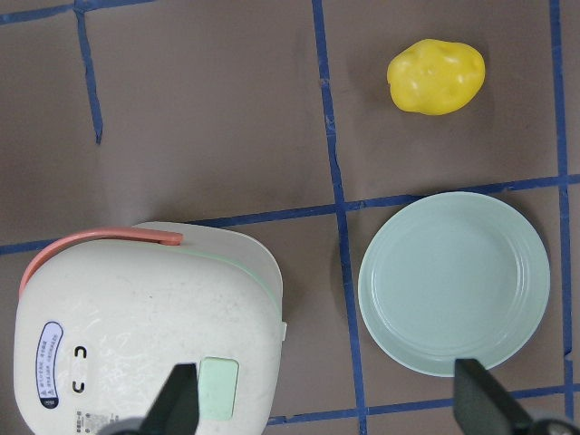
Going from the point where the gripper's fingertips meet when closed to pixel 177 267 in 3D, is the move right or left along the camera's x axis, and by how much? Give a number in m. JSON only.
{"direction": "left", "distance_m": 0.092}

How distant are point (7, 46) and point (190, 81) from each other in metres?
0.20

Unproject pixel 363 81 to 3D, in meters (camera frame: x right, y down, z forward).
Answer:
(0.071, -0.139, 0.436)

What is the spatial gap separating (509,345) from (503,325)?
22 millimetres

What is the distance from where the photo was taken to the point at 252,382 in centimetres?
29.1

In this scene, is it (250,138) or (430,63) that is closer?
(430,63)

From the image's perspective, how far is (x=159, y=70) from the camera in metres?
0.44

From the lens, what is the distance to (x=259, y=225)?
45.8cm

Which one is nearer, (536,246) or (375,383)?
(536,246)

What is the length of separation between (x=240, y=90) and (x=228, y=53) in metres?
0.04

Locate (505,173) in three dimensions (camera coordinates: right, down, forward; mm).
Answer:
(224, -44, 447)

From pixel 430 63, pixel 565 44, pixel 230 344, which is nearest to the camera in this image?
pixel 230 344

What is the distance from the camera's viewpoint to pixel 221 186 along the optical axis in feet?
1.49

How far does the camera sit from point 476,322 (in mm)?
463

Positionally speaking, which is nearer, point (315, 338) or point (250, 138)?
point (250, 138)

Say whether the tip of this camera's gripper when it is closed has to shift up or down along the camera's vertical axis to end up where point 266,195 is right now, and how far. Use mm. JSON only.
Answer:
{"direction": "up", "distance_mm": 81}

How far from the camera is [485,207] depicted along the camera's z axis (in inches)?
17.10

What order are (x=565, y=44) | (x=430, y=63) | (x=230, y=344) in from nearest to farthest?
(x=230, y=344) < (x=430, y=63) < (x=565, y=44)

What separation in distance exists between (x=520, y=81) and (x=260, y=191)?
0.29 m

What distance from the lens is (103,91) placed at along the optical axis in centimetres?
44.2

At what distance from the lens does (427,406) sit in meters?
0.48

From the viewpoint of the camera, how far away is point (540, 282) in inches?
17.59

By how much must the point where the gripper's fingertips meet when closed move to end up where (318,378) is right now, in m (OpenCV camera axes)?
(0.016, 0.128, 0.321)

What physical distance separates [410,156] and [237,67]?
20.5cm

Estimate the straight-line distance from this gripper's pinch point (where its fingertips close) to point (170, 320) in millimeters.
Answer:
155

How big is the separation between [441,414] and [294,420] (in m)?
0.17

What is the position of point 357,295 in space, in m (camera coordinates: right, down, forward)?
(0.069, 0.091, 0.468)
